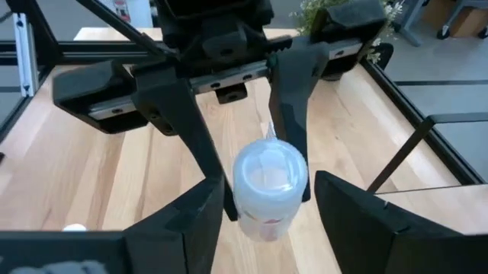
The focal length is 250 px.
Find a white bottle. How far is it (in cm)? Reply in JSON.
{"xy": [270, 164], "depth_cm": 10.5}
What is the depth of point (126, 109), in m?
0.14
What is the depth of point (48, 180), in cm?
34.6
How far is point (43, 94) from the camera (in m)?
0.47
